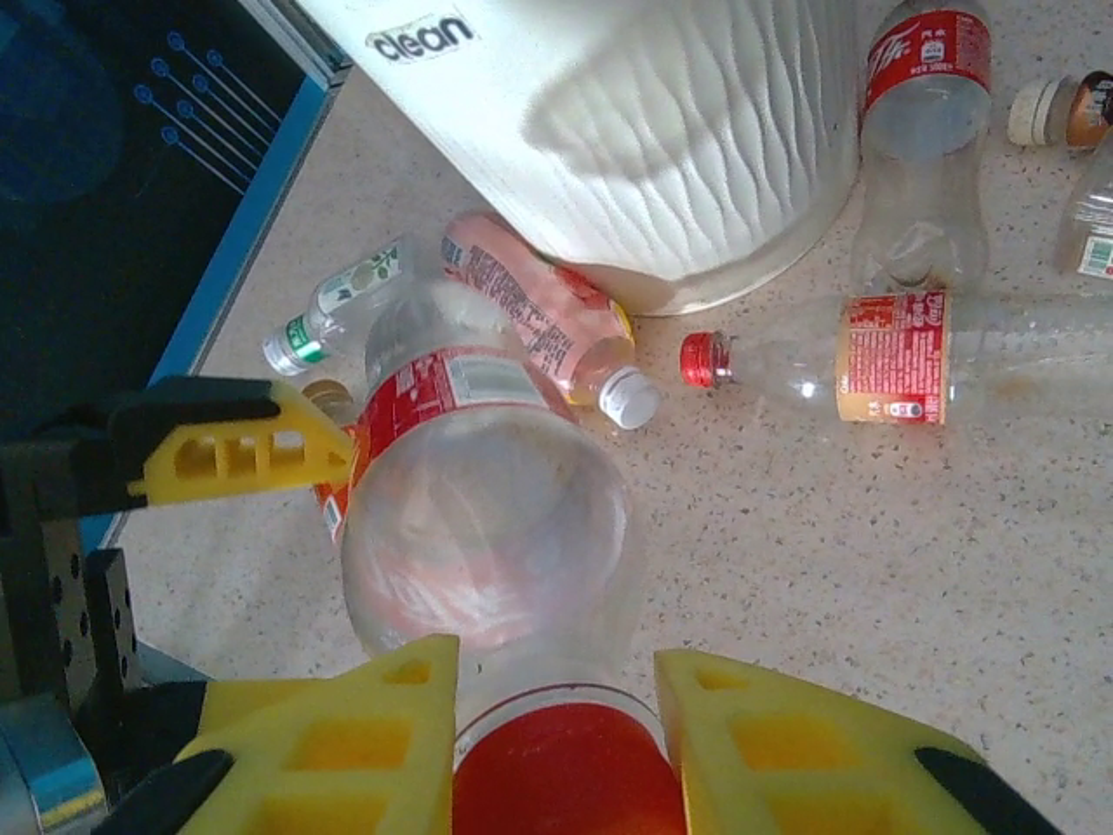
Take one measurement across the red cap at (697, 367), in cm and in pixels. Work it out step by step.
True size: about 2.9 cm
Edge pixels: (697, 333), (697, 387)
Size in pixels = 387 - 333 = 54 px
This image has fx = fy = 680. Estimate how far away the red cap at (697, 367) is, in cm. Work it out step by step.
Depth = focal length * true size / size in pixels = 680 * 2.9 / 54 = 36.5 cm
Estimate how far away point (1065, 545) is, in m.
0.289
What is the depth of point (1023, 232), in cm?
35.2
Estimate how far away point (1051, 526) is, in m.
0.295
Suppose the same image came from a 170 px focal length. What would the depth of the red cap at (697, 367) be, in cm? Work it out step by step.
Depth = focal length * true size / size in pixels = 170 * 2.9 / 54 = 9.1 cm
